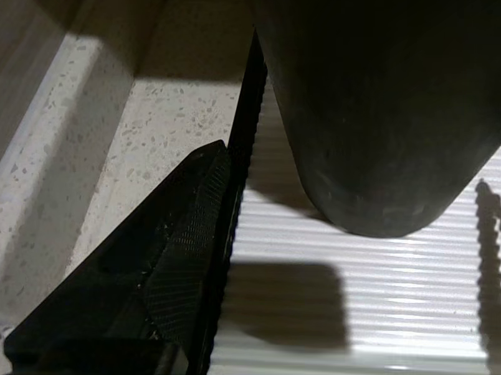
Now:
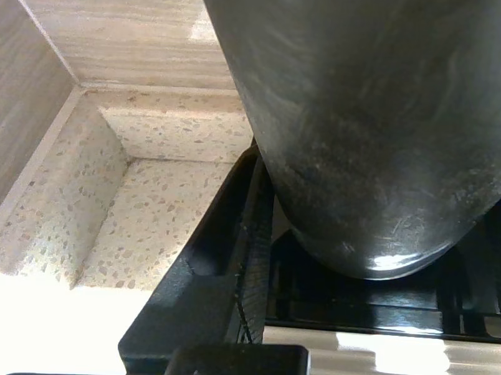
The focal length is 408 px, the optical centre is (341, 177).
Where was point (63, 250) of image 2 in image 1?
[129, 42]
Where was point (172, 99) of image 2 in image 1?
out of view
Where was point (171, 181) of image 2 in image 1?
[200, 12]
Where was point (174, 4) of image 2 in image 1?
out of view
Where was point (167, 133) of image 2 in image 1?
out of view
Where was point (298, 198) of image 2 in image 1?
on the gripper
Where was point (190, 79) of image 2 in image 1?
out of view
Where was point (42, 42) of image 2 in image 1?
out of view
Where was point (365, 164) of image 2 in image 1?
on the gripper
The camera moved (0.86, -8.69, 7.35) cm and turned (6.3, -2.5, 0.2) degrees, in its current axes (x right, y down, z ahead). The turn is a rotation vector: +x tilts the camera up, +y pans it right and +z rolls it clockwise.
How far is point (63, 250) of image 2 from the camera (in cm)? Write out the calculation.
Match in image 1: (129, 42)
Lens distortion: small
Without the rotation = (129, 42) rotated by (-6.3, 2.5, -0.2) degrees = (156, 93)
Shift in y = 93 - 250 = -157 px
Pixels from centre = 93 - 177 = -84 px
Depth = (focal length · move down - pixels from centre · move ahead) / shift = (408 · (-8.69) - (-84) · 7.35) / (-157) = (-3545.52 - (-617.4)) / (-157) = -2928.12 / (-157) = 18.7 cm
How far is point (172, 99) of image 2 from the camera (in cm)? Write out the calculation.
Match in image 1: out of view, so can't triangulate
Depth by eye ≈ 20.8 cm
